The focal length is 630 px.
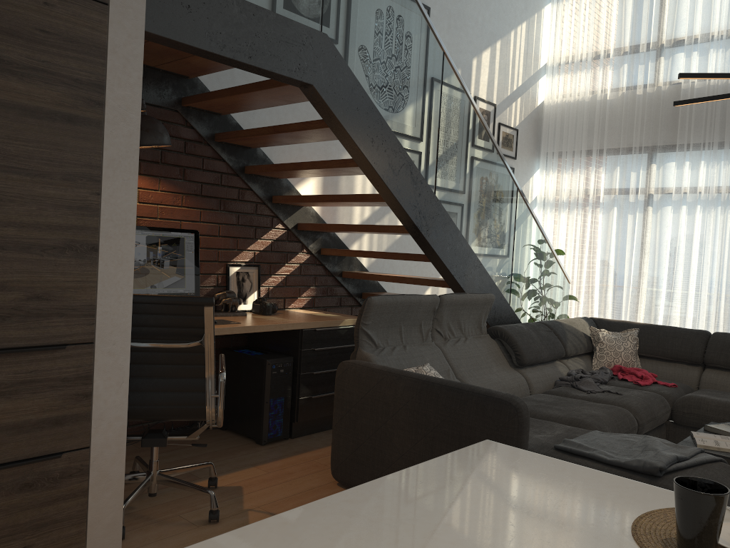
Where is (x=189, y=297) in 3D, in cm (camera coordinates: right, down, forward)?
(-72, 10, 258)

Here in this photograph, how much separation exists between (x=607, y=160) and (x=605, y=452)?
4.81 metres

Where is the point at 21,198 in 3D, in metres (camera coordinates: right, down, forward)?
(-1.07, -0.24, 1.98)

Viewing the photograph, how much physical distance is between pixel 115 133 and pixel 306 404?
2316 millimetres

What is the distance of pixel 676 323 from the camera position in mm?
6412

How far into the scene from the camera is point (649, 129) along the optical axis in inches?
255

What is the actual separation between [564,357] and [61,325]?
3626 mm

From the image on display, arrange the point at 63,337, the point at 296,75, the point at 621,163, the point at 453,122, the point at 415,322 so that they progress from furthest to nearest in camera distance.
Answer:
the point at 621,163, the point at 453,122, the point at 415,322, the point at 296,75, the point at 63,337

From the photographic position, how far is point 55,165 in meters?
2.04

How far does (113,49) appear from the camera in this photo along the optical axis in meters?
2.16

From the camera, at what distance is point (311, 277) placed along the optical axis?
4815 mm

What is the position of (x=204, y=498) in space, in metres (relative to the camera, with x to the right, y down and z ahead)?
(-0.77, 1.07, 3.01)

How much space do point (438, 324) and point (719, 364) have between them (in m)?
2.27

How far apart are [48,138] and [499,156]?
3.19 m

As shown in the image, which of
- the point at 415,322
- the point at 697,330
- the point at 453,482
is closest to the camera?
the point at 453,482

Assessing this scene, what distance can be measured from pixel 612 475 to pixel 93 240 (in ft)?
5.82

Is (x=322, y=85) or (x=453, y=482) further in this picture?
(x=322, y=85)

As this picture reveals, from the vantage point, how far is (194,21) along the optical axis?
2.56 m

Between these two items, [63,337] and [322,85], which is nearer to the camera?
[63,337]

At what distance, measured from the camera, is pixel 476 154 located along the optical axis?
168 inches

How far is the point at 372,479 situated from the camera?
3.07m

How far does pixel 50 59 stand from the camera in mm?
2012

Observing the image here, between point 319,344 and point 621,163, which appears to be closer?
point 319,344
